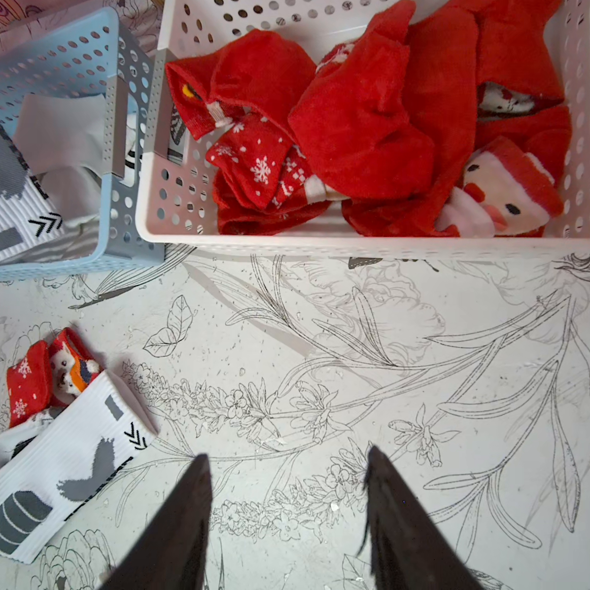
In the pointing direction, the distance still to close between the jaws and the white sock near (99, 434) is 17 cm.
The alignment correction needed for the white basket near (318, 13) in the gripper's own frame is 2 cm right and 15 cm up.
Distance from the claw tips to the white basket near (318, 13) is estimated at 32 cm.
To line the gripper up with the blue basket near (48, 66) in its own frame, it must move 11 cm up.
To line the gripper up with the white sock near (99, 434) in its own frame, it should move 18 cm left and 18 cm down.
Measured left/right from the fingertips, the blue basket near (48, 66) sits 25 cm left.
